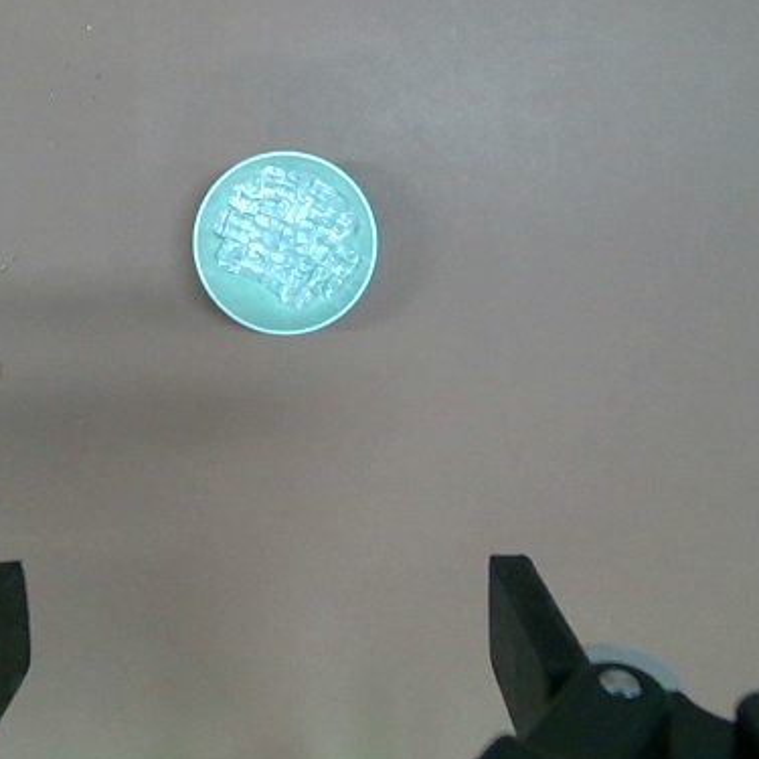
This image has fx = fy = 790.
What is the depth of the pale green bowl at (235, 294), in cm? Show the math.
Physical span ≈ 13.6 cm
Edge pixels: (193, 243), (377, 243)
Span in pixels = 377 − 193 = 184 px
Depth = focal length × physical span / span in pixels = 790 × 13.6 / 184 = 58.4 cm
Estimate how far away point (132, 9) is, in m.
0.60
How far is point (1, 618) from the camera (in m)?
0.14
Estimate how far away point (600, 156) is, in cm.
61.4
